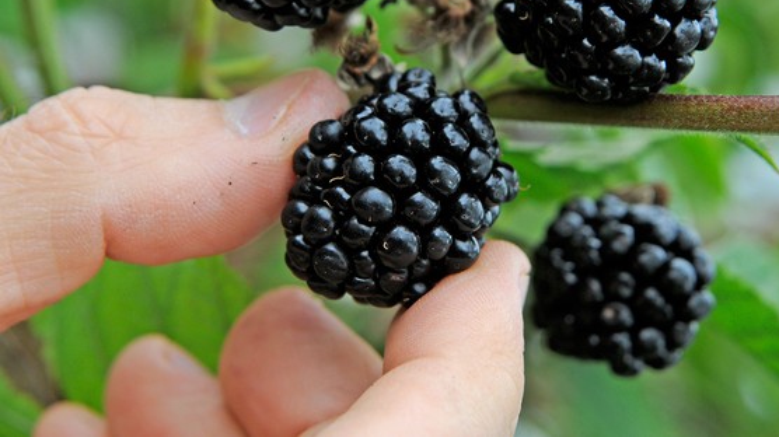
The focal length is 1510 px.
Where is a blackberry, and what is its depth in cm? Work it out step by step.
Location: (394, 192)
Endpoints: (307, 282), (481, 100)
Apparent span = sqrt((481 - 307)^2 + (282 - 100)^2) = 252 px
True span: about 2.6 cm
Depth = focal length * true span / apparent span = 1510 * 2.6 / 252 = 15.6 cm
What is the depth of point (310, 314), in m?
0.184
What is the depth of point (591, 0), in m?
0.156
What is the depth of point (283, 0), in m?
0.160
